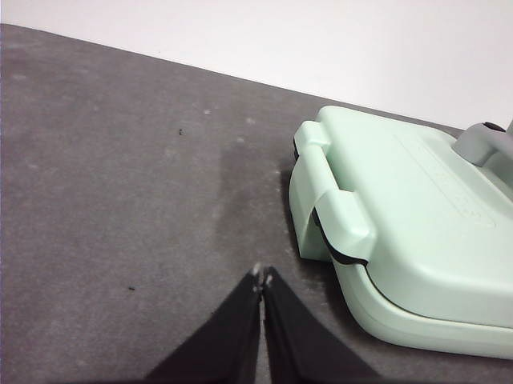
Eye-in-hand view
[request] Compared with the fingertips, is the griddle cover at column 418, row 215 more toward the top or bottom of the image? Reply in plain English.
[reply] The griddle cover at column 418, row 215 is nearer the top of the image than the fingertips.
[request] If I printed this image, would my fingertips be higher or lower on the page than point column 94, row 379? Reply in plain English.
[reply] The fingertips are higher in the image.
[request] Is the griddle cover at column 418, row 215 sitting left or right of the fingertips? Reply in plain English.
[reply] For alignment with the griddle cover at column 418, row 215, the direction of travel is right.
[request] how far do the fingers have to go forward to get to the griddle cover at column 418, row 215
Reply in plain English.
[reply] Along the tool axis, the griddle cover at column 418, row 215 sits beyond the tool tip by 11.7 centimeters.
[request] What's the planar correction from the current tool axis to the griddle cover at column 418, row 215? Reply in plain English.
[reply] The in-plane displacement from the gripper axis to the griddle cover at column 418, row 215 amounts to 10.2 centimeters to the right and 2.8 centimeters down.
